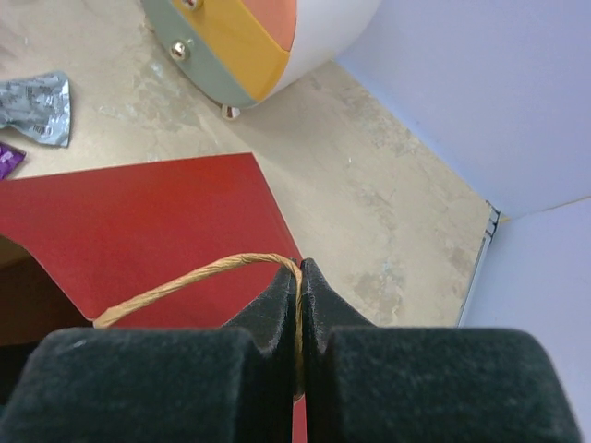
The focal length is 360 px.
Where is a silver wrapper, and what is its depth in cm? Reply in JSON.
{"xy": [35, 101], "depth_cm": 37.3}
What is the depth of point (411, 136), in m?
0.643
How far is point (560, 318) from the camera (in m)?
0.489
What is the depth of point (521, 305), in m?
0.554
